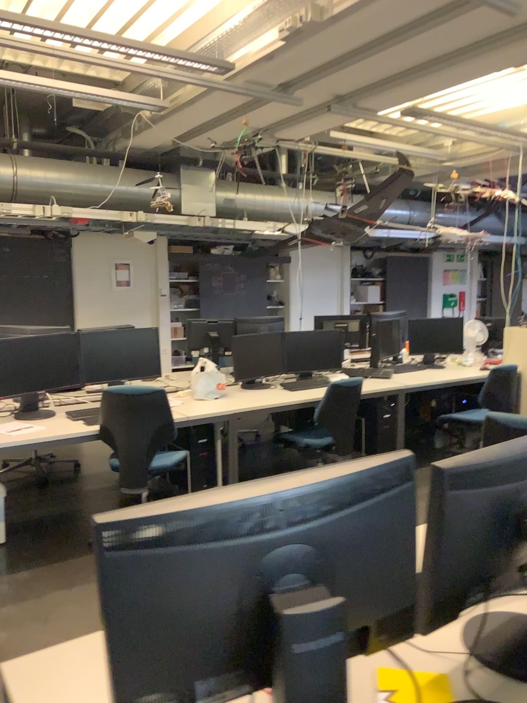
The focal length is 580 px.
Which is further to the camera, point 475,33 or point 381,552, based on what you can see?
point 475,33

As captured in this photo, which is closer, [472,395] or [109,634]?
[109,634]

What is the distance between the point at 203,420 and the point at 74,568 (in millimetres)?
1134

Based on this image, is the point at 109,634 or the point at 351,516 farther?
the point at 351,516

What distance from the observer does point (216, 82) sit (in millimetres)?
3748

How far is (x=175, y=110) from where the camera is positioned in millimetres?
4359

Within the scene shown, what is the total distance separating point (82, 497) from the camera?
4137 mm

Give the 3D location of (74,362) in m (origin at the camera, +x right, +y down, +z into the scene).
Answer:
(-1.23, 0.08, 3.79)

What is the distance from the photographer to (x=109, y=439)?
3.21 metres

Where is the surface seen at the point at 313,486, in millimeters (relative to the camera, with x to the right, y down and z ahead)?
(78, 221, 944)

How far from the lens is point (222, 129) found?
4.91 m

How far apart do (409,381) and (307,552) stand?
4.02 meters

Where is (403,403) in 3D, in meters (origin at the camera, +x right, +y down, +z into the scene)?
(1.13, 0.44, 4.75)

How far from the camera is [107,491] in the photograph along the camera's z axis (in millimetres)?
4148

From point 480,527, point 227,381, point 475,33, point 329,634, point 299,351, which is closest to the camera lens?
point 329,634

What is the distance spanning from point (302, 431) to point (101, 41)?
2.76 metres

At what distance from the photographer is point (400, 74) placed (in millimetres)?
3654

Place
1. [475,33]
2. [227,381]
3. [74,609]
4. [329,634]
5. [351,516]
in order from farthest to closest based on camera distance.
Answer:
1. [227,381]
2. [475,33]
3. [74,609]
4. [351,516]
5. [329,634]

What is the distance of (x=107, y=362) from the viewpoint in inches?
156

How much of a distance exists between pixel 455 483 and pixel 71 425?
2.74 metres

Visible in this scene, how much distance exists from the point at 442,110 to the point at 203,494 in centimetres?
419

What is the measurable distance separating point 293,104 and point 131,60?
4.36 feet

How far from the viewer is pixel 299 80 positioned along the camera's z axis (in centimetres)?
371
